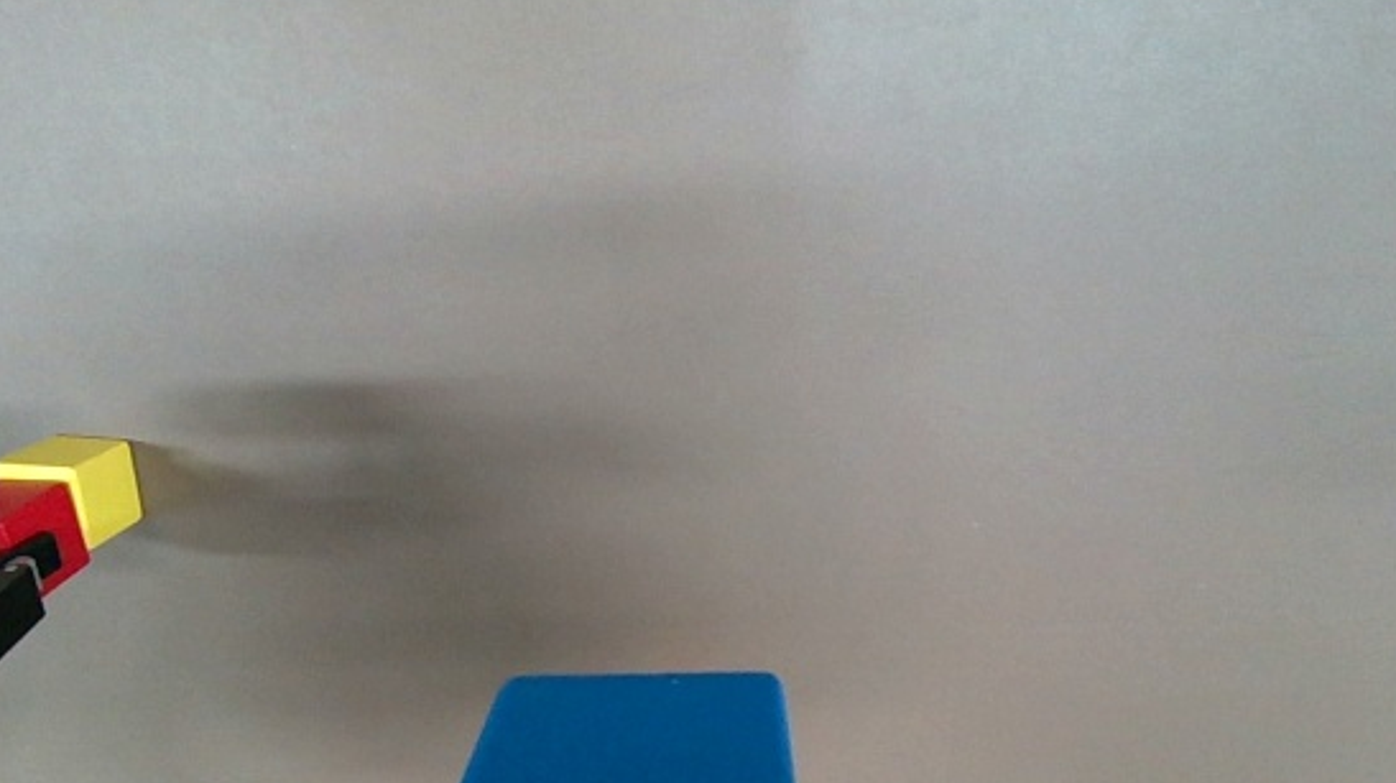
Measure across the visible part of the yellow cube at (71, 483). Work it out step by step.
Physical span ≈ 6.6 cm
Edges: (50, 440), (101, 542)
Apparent span = √((101 - 50)² + (542 - 440)²) = 114 px
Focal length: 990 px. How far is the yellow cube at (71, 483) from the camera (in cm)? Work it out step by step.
Distance = focal length · physical span / apparent span = 990 · 6.6 / 114 = 57.3 cm
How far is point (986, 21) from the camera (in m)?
0.44
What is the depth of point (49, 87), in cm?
49.9
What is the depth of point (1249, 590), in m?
0.53
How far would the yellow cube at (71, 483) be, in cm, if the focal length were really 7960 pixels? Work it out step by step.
Distance = focal length · physical span / apparent span = 7960 · 6.6 / 114 = 460.8 cm
